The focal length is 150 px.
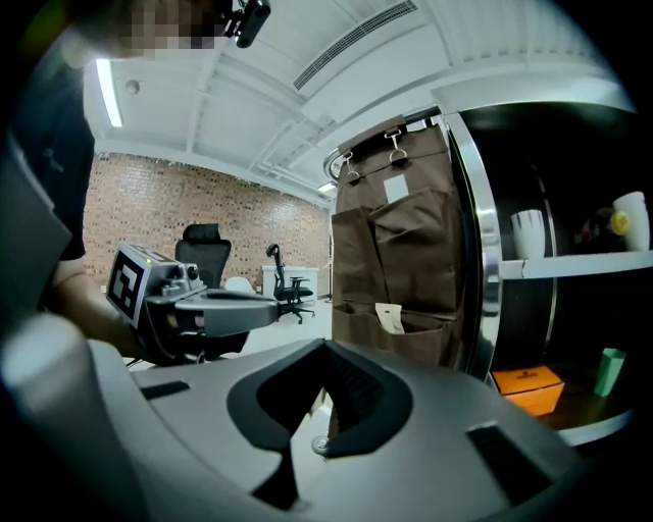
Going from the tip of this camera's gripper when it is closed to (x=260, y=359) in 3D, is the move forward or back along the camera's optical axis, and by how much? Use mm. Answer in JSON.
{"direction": "back", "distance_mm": 39}

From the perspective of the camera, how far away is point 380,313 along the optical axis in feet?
0.788

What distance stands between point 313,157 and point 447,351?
287.7 centimetres

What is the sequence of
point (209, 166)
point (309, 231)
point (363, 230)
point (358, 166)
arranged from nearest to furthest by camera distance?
point (363, 230), point (358, 166), point (209, 166), point (309, 231)

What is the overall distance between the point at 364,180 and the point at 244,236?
2709 millimetres

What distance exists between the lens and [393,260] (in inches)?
8.84

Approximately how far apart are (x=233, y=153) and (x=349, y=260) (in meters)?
3.029

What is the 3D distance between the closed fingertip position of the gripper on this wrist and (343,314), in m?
0.203

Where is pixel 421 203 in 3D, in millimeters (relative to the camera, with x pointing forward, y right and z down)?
(174, 122, -73)

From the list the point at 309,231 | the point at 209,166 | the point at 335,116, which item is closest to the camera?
the point at 335,116

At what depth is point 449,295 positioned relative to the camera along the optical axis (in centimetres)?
18.3

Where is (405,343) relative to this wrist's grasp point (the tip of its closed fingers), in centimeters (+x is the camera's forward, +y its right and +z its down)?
(8.8, 12.2, 6.8)

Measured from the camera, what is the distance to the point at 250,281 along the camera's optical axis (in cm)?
257.4

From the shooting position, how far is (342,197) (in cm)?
34.8

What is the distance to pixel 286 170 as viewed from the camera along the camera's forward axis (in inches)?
102.21

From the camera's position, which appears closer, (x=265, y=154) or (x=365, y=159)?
(x=365, y=159)

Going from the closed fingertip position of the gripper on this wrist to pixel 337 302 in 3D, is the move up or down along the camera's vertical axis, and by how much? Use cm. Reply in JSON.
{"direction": "down", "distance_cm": 4.9}

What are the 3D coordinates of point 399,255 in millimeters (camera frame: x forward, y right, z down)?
(214, 107, -7)

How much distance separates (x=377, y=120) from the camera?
152.9cm

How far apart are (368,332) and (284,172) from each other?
10.194 feet

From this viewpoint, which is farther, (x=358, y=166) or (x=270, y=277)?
(x=270, y=277)

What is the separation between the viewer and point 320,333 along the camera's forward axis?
1738 millimetres

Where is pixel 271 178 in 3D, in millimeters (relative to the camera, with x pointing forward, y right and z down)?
(2769, -1080, -1611)

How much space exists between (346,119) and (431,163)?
2.047m

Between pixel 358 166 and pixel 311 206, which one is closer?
pixel 358 166

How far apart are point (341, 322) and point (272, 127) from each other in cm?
258.2

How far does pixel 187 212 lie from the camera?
6.148 ft
